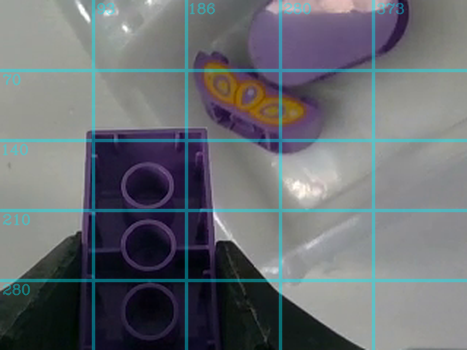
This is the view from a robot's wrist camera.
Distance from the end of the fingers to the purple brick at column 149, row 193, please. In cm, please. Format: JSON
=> {"value_cm": 1.6}
